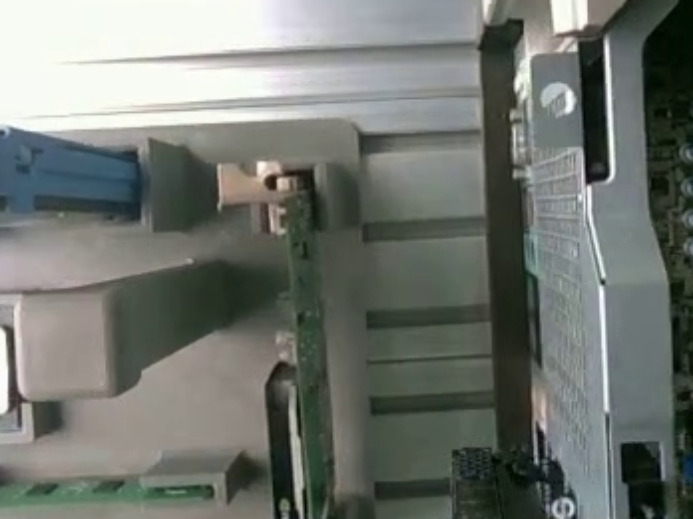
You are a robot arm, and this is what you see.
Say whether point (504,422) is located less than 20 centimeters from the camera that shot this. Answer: no
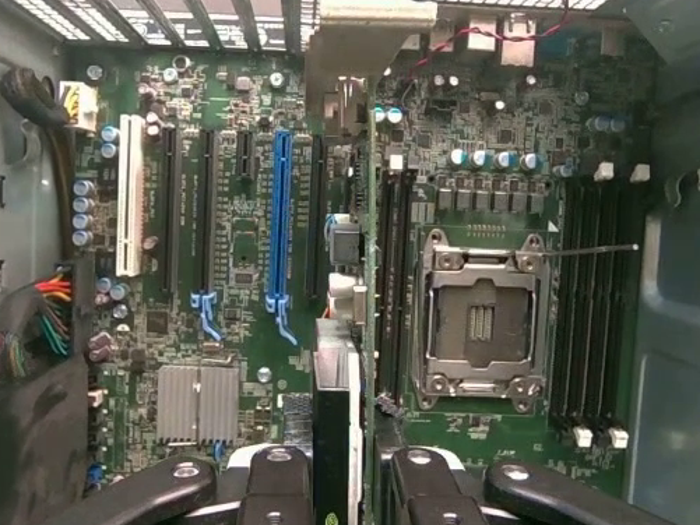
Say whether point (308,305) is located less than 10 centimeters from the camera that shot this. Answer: no
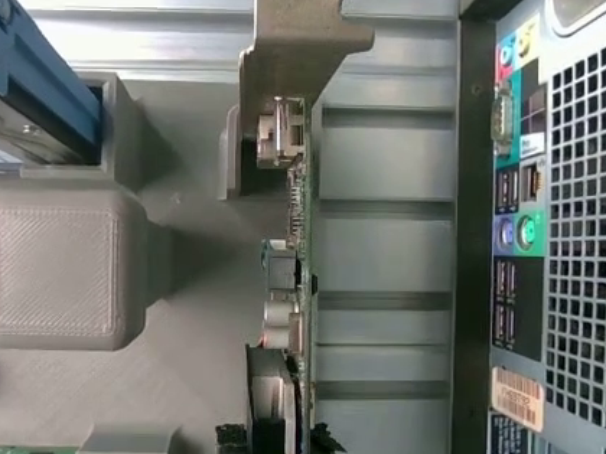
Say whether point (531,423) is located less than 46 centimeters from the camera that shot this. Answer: yes
